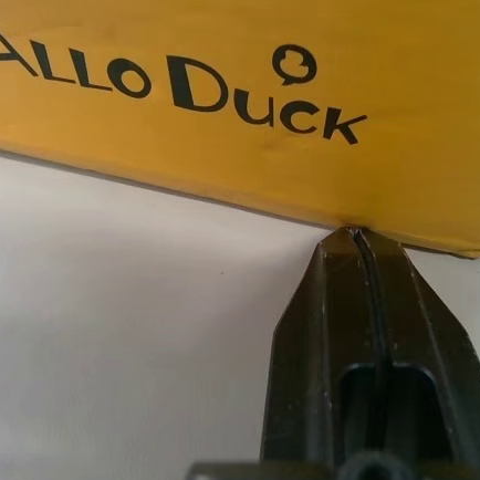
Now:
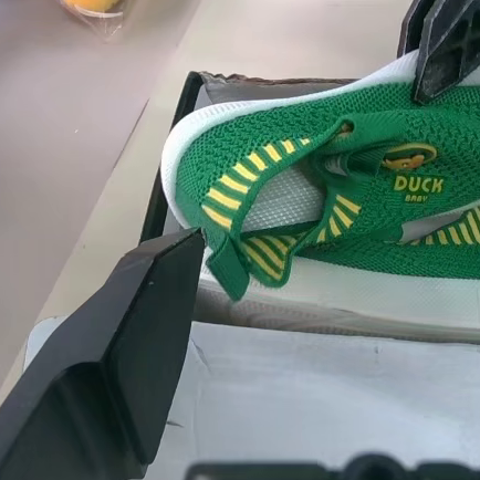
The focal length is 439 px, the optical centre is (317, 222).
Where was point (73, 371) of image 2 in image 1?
on the gripper
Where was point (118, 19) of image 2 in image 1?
out of view
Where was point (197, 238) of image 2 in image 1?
on the gripper
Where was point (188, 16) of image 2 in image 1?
out of view
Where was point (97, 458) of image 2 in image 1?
on the gripper
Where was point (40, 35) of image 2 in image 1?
out of view
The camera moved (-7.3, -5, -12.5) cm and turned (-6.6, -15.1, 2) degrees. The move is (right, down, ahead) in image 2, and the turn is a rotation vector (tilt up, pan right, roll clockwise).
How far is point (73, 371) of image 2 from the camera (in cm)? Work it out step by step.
Same point in image 1: it moves with the camera, so can't triangulate
Estimated depth ≈ 5.9 cm
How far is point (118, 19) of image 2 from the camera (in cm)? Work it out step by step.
Same point in image 1: out of view, so can't triangulate
Estimated depth ≈ 31.6 cm
